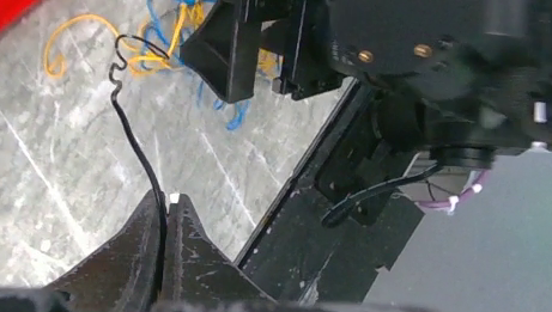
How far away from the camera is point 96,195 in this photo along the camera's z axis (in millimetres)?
387

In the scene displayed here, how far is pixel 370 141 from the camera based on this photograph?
0.486 meters

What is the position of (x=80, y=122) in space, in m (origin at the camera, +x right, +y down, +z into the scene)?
(-0.151, -0.026, 0.382)

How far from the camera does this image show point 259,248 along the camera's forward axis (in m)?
0.446

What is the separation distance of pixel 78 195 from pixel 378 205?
0.267 m

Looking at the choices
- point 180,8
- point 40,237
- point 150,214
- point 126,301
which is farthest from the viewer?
point 180,8

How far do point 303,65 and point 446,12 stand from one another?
5.20 inches

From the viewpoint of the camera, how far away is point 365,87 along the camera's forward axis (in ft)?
1.629

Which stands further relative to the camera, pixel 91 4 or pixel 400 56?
pixel 91 4

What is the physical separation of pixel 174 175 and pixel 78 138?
82mm

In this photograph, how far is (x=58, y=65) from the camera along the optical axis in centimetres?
37.5

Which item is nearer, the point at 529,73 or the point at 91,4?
the point at 529,73

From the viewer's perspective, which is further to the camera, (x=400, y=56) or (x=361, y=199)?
(x=361, y=199)

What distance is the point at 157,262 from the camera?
0.092 metres

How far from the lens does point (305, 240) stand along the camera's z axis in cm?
46.4

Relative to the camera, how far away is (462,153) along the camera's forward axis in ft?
1.255

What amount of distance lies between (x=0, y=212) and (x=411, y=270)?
366 mm

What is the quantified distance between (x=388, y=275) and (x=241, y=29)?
0.979 feet

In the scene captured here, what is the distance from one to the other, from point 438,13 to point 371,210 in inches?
12.29

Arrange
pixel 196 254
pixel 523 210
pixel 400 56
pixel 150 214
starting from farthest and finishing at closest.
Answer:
pixel 523 210 → pixel 400 56 → pixel 150 214 → pixel 196 254

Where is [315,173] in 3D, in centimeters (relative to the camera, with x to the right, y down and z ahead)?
(3.3, 1.6, 46.9)

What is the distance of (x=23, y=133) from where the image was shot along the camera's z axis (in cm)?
36.3

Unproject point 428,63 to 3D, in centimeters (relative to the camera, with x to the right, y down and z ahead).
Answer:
(5.5, -3.4, 20.0)
